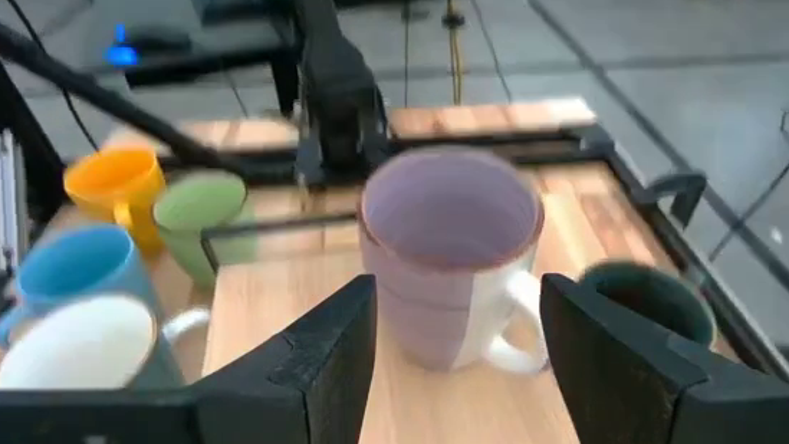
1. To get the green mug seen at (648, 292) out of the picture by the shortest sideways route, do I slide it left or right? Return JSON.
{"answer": "right"}
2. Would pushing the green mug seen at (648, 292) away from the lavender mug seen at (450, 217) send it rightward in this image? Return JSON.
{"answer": "yes"}
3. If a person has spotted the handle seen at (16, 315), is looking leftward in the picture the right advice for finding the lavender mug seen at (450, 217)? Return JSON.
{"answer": "no"}
